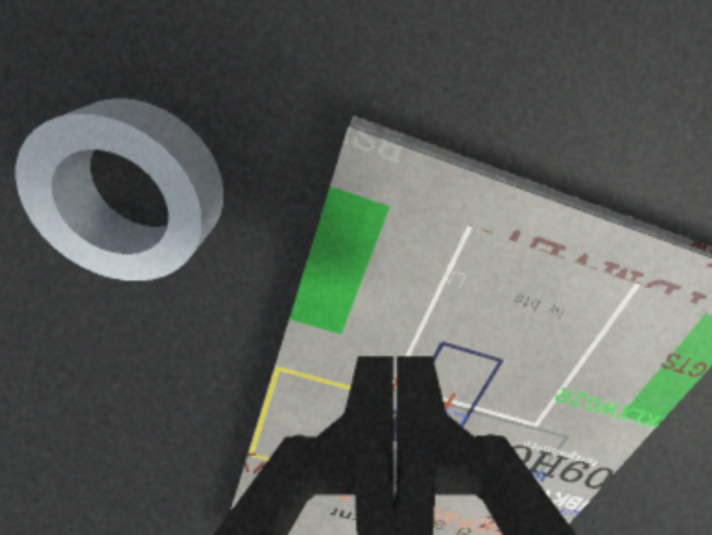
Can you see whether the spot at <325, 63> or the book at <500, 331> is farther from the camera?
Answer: the book at <500, 331>
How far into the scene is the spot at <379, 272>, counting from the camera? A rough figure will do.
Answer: ~6 inches
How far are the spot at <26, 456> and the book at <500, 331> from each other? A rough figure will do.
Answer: ~9 inches
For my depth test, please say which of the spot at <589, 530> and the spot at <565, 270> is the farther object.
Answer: the spot at <589, 530>
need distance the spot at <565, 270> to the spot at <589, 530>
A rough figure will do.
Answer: ~7 inches
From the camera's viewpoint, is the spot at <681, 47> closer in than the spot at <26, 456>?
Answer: yes
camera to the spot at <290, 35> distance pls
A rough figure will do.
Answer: ~5 inches
